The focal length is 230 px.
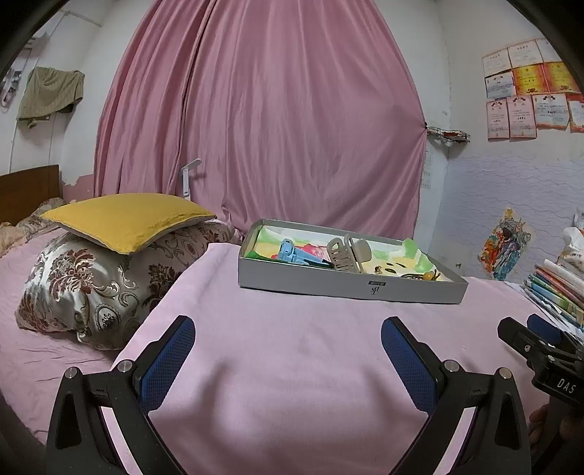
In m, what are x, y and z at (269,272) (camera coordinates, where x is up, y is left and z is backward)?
(-0.020, 0.022, -0.249)

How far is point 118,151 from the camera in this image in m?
1.20

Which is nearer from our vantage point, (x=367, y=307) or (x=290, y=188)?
(x=367, y=307)

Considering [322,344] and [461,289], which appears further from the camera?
[461,289]

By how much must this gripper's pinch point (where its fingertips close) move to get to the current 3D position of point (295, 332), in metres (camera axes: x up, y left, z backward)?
(-0.036, -0.007, -0.065)

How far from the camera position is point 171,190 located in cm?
128.8

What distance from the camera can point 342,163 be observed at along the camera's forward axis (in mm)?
1272

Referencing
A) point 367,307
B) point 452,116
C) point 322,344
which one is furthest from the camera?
point 452,116

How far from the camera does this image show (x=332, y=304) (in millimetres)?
248

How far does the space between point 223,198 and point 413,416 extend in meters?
1.44

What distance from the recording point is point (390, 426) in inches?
4.10

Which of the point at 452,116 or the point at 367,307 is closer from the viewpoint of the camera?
the point at 367,307

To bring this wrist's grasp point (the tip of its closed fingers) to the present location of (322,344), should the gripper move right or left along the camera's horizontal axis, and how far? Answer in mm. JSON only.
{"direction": "right", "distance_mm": 29}

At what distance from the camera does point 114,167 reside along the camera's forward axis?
1.25 metres

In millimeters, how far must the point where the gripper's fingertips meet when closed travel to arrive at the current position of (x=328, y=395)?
68

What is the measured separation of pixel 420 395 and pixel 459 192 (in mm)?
1607

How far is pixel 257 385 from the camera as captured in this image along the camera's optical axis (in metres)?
0.13

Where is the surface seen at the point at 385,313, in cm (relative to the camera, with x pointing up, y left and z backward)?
(-6.9, -11.3, -24.1)

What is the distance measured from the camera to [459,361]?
0.16 m

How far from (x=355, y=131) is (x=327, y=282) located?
4.187 ft

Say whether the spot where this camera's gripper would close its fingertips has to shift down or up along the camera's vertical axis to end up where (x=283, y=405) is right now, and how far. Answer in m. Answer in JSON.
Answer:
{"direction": "down", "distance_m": 0.061}

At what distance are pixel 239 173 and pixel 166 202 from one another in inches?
29.36

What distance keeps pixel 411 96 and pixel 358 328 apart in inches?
63.25

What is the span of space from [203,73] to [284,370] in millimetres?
1672

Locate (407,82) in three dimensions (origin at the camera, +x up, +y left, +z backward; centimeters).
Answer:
(116.6, -80.5, -102.3)

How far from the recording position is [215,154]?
1.28m

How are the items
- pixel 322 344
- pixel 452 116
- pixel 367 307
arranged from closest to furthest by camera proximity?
pixel 322 344 < pixel 367 307 < pixel 452 116
